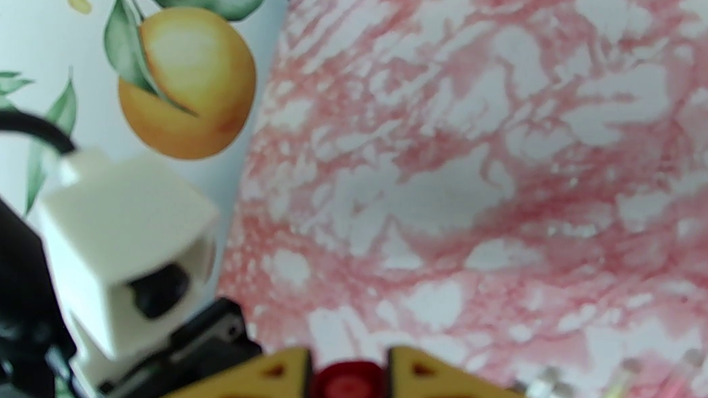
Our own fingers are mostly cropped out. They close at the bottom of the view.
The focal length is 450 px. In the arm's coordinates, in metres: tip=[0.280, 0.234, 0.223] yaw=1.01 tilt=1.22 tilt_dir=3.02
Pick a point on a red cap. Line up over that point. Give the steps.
Red cap: at (349, 393)
Going straight down, the gripper lands at: (630, 349)
Error right in the image: about 0.009 m (measured in the arm's xy plane; from this camera angle, the point appears left of the landing spot)
Error up in the image: about -0.005 m
Image right, in the arm's axes = (cos(yaw), sin(yaw)) = (cos(1.01), sin(1.01)) = (0.532, 0.847)
Image up, in the arm's axes = (-sin(yaw), cos(yaw)) = (-0.847, 0.532)
Move = error right * image right + error up * image up = 0.009 * (0.532, 0.847) + (-0.005) * (-0.847, 0.532) = (0.009, 0.005) m
New position = tip + move = (0.280, 0.234) + (0.009, 0.005) = (0.289, 0.239) m
Distance to move = sqrt(0.009^2 + 0.005^2) = 0.010 m
Lined up before moving (within 0.02 m)? 0.010 < 0.02, so yes
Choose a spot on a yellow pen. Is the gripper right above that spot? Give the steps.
Yellow pen: at (624, 376)
Going straight down, the gripper lands at: (630, 349)
Error right in the image: about -0.004 m
Error up in the image: about -0.017 m
Image right, in the arm's axes = (cos(yaw), sin(yaw)) = (cos(1.01), sin(1.01)) = (0.532, 0.847)
Image up, in the arm's axes = (-sin(yaw), cos(yaw)) = (-0.847, 0.532)
Move = error right * image right + error up * image up = -0.004 * (0.532, 0.847) + (-0.017) * (-0.847, 0.532) = (0.012, -0.012) m
New position = tip + move = (0.280, 0.234) + (0.012, -0.012) = (0.292, 0.222) m
Distance to move = sqrt(0.012^2 + (-0.012)^2) = 0.017 m
Lined up (within 0.02 m)? 0.017 < 0.02, so yes
